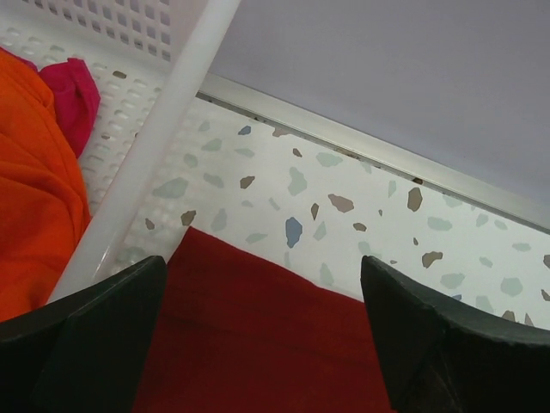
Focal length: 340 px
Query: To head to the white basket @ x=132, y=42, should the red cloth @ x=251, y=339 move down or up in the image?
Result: Up.
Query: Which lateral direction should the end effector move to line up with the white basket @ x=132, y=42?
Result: Left.
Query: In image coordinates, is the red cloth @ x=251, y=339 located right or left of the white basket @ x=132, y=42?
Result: Right.
